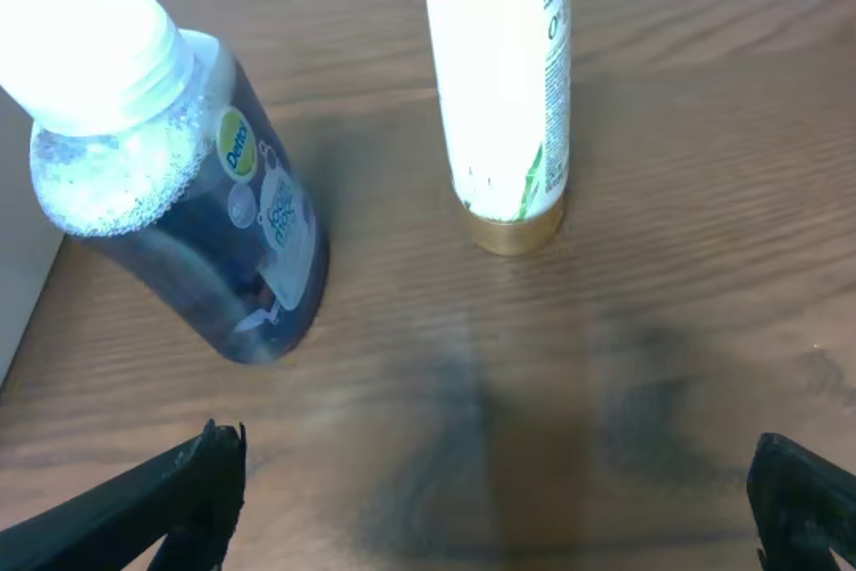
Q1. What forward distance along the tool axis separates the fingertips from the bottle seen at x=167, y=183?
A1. 0.065 metres

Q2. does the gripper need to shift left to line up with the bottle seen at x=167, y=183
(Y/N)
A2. Y

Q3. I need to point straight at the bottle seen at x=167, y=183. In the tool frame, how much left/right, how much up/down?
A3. 0.089 metres left, 0.038 metres up

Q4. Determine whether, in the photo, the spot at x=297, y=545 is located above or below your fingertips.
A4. below

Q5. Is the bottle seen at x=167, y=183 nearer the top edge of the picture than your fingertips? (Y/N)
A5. Y

